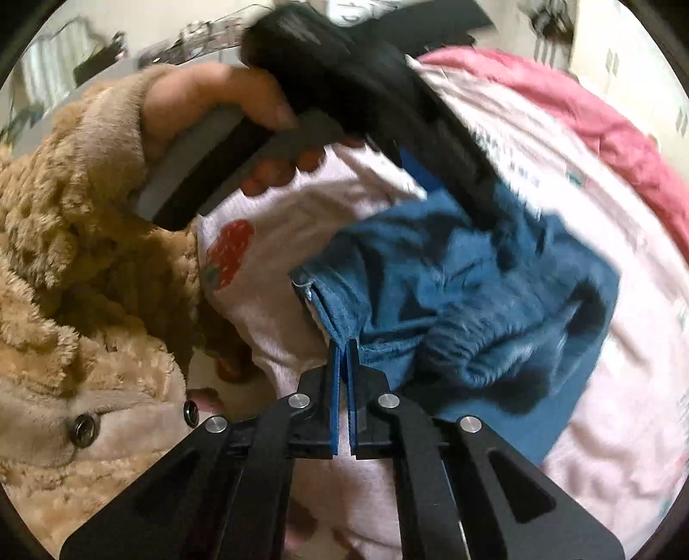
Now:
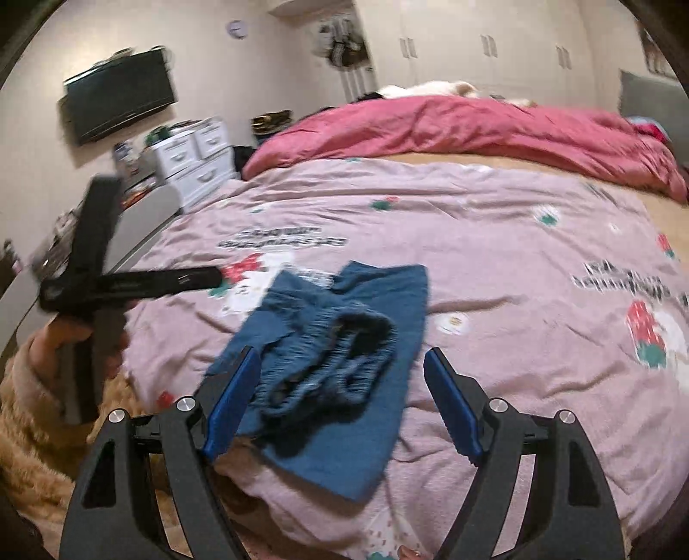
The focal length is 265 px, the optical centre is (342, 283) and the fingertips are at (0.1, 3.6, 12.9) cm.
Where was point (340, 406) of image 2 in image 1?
[519, 389]
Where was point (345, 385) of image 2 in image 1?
[554, 369]
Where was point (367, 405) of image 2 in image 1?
[540, 401]
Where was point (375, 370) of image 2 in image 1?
[568, 365]
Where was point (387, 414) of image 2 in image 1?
[551, 424]
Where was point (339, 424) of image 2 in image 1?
[499, 410]
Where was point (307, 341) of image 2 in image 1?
[534, 291]
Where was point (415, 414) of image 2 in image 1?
[567, 437]
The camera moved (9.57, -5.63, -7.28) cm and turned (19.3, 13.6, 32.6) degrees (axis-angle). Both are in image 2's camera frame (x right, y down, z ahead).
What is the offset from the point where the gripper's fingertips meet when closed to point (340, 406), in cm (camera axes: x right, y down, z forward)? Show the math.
Same point in image 1: (519, 389)
Lens distortion: too large to triangulate
Depth by eye ≈ 19.2 cm
Right of the camera ≈ -0.2 cm
Down from the camera ≈ 9.7 cm
From the fingertips = (right, down, depth) - fingertips = (-0.2, 9.7, 19.2) - (0.1, 3.6, 12.9) = (-0.3, 6.1, 6.3) cm
Would the fingertips close on that exact spot? no
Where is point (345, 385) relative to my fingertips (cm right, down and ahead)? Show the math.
Same point in image 1: (554, 369)
Lens distortion: too large to triangulate
Depth by eye ≈ 19.1 cm
Right of the camera ≈ 0.2 cm
Down from the camera ≈ 7.8 cm
From the fingertips = (right, down, depth) - fingertips = (0.2, 7.8, 19.1) - (0.1, 3.6, 12.9) = (0.1, 4.2, 6.2) cm
Would the fingertips close on that exact spot? no
